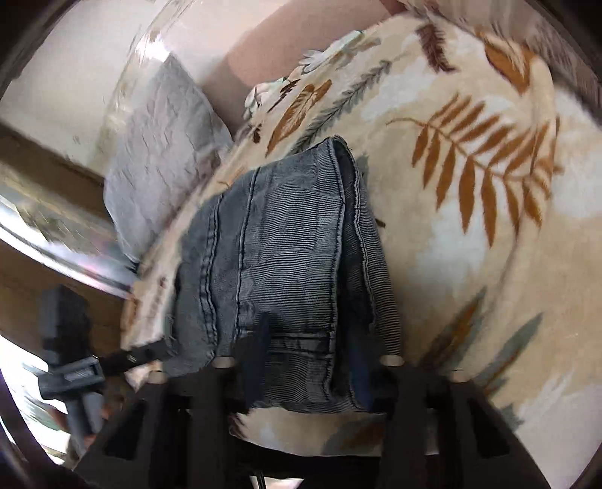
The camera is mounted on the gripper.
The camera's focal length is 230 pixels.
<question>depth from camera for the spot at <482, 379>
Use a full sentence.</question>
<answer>Looking through the camera, the spot at <482, 379> is about 8.4 cm away.</answer>
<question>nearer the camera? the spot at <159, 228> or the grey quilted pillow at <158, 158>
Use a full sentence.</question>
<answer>In the depth comparison of the spot at <159, 228> and the grey quilted pillow at <158, 158>, the closer one is the grey quilted pillow at <158, 158>.</answer>
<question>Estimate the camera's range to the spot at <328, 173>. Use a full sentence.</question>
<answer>The z-distance from the camera to the spot at <328, 173> is 14.7 cm.</answer>
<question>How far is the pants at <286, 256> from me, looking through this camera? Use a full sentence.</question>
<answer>The depth at the pants at <286, 256> is 13.3 cm.</answer>
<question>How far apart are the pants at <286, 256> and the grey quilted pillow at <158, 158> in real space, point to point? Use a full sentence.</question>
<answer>The distance from the pants at <286, 256> to the grey quilted pillow at <158, 158> is 56.6 cm.</answer>
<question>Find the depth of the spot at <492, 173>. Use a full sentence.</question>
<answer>The spot at <492, 173> is at a depth of 10.8 cm.</answer>
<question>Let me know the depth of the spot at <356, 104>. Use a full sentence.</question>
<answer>The camera sees the spot at <356, 104> at a depth of 24.4 cm.</answer>
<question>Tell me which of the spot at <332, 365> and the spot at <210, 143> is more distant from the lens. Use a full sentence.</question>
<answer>Comparing the spot at <210, 143> and the spot at <332, 365>, the more distant object is the spot at <210, 143>.</answer>
